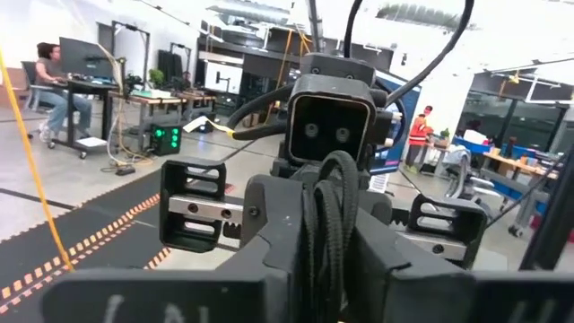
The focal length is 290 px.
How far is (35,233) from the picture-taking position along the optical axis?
213.6cm

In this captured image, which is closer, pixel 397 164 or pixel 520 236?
pixel 397 164

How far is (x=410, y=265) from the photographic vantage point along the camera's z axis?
2.33 inches

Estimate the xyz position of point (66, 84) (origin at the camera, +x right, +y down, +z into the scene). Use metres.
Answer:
(-2.737, -0.979, 3.537)

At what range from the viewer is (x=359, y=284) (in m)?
0.07

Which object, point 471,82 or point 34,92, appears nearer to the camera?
point 34,92

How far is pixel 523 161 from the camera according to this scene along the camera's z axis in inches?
185.84

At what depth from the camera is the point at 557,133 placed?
506.7cm

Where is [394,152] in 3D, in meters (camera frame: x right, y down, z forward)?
(0.491, -0.057, 1.358)

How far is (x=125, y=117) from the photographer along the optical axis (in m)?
4.53

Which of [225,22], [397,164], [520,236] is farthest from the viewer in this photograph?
[225,22]

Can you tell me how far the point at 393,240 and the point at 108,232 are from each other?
9.066 feet

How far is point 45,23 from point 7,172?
2.85m

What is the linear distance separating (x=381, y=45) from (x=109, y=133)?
5.38m

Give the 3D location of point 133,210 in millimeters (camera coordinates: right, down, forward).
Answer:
(-1490, 440, 2761)

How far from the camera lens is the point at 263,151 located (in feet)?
20.13

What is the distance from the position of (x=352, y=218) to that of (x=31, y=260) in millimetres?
2542

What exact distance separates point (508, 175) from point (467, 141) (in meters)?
0.87

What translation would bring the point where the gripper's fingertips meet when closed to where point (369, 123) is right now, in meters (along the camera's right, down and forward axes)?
(0.034, -0.042, 0.052)

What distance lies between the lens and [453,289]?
0.04 meters

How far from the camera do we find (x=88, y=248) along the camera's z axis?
209.7 centimetres

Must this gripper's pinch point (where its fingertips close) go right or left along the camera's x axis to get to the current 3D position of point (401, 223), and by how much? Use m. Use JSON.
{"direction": "right", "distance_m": 0.053}

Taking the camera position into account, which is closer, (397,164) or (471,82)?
(397,164)

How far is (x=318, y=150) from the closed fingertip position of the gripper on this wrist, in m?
0.07

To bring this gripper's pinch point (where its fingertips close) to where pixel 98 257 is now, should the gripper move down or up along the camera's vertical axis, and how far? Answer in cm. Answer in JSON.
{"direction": "down", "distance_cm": 64.0}

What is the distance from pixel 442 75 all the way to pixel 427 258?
648.4 centimetres

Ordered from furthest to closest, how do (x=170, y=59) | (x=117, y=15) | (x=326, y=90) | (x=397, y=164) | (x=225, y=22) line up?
1. (x=225, y=22)
2. (x=170, y=59)
3. (x=117, y=15)
4. (x=397, y=164)
5. (x=326, y=90)
